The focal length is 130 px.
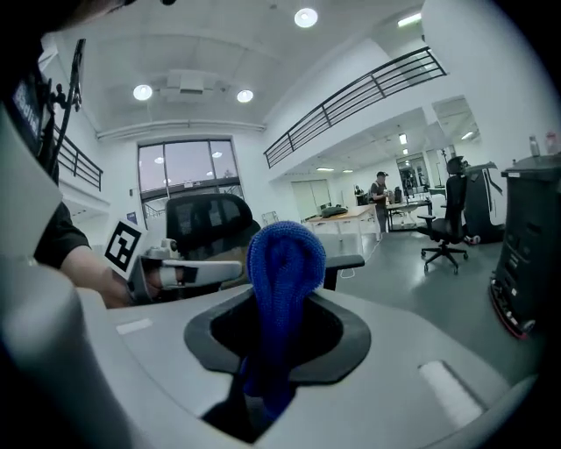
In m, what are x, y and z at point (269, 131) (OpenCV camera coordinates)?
(-0.450, -3.743, 4.962)

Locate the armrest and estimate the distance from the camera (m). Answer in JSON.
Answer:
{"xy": [347, 261], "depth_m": 0.520}

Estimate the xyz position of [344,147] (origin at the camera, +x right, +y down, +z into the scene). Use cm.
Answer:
(187.5, -212.0, 339.0)

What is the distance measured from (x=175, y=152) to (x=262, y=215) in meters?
4.083

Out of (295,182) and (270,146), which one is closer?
(270,146)

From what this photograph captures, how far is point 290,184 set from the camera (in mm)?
6147

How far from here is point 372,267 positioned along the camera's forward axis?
1.590m

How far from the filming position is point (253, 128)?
4.982 m

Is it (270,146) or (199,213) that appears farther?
(270,146)

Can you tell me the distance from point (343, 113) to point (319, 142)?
100.9cm

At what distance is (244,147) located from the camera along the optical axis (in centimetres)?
494.0

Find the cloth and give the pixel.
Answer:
(283,281)

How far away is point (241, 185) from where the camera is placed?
4.988 metres

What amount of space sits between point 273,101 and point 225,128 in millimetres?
2150

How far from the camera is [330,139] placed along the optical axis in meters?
3.052

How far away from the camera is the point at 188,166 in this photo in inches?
157.27

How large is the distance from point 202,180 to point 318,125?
4.249 meters

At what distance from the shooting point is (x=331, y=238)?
3443 millimetres

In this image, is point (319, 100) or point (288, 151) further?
point (288, 151)
